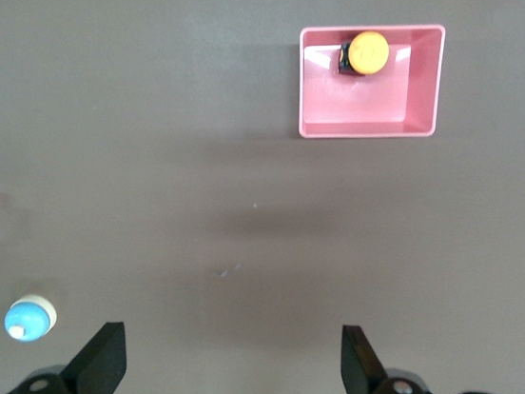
To back off from the yellow cap at (369, 50), should the gripper head right or left in the camera's view?
Left
Is the claim 'the yellow cap at (369, 50) is not on the right side of the photo' correct?
No
